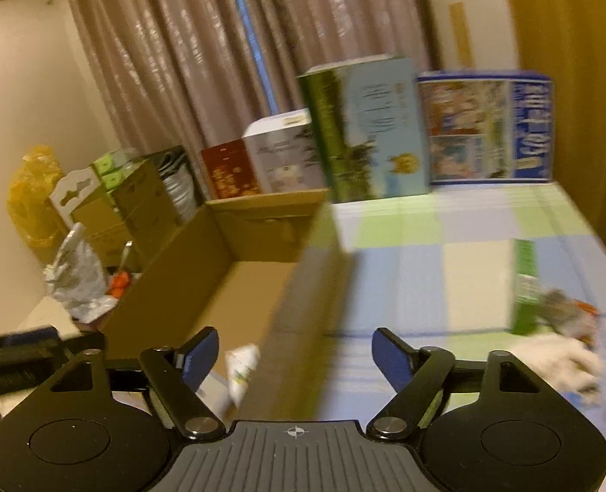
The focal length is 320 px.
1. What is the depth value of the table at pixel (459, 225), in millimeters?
Close to 504 mm.
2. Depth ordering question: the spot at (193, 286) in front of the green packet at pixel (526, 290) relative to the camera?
no
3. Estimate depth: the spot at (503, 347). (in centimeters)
It's roughly 30.9 cm from the lens.
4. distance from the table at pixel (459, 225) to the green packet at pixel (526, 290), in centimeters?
Straight line: 22.3 cm.
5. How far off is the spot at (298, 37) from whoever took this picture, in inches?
I'd say 48.2 in.
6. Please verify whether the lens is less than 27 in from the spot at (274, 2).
no
